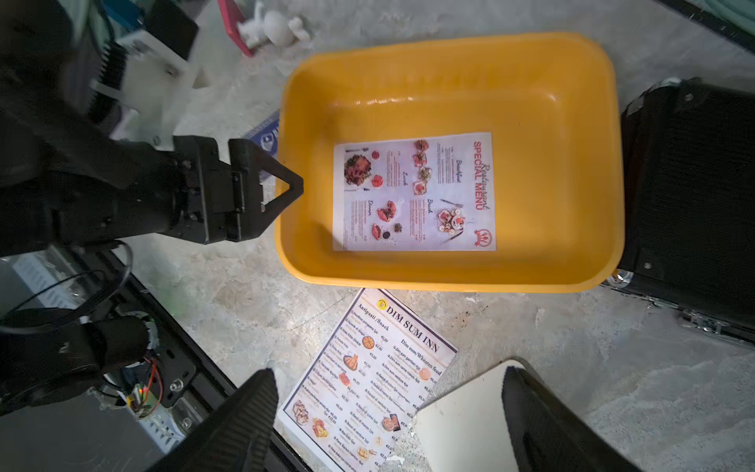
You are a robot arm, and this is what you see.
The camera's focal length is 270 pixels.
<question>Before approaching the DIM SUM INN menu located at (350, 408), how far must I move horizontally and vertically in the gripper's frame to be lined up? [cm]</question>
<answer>Go 4.3 centimetres left and 24.6 centimetres down.</answer>
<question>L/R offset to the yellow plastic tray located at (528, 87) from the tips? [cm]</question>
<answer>17.7 centimetres right or so.</answer>
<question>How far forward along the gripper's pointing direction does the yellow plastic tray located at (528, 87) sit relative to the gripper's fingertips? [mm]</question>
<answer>Close to 310 millimetres.</answer>
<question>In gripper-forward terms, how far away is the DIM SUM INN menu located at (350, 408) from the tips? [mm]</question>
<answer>Close to 145 millimetres.</answer>
